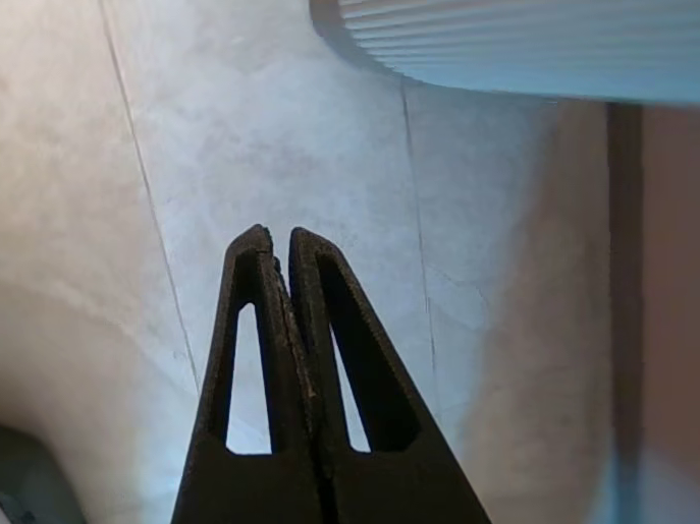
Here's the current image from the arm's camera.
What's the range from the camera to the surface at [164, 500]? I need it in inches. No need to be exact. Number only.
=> 31
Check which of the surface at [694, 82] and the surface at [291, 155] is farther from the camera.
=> surface at [291, 155]
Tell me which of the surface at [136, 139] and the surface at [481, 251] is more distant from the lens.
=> surface at [481, 251]
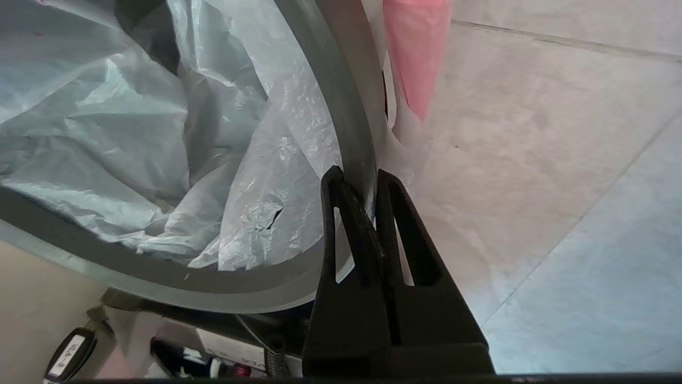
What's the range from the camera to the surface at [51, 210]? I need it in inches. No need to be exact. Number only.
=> 8
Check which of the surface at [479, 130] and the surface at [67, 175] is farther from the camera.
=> surface at [479, 130]
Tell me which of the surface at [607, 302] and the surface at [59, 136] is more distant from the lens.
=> surface at [607, 302]
